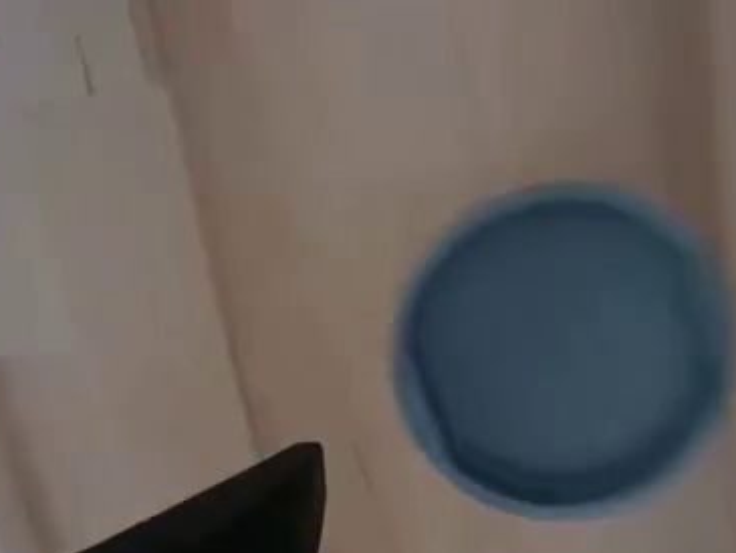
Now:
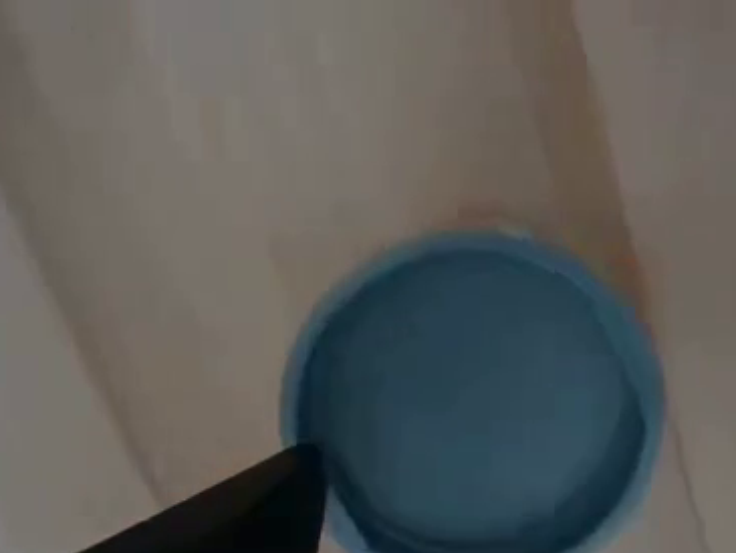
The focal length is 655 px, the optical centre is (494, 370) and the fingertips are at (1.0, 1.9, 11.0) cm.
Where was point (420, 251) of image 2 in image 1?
[533, 198]
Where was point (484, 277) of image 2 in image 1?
[587, 234]
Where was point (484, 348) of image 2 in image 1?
[574, 300]
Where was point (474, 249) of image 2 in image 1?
[584, 200]
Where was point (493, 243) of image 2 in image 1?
[602, 194]
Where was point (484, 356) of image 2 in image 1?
[573, 308]
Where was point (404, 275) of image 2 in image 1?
[515, 221]
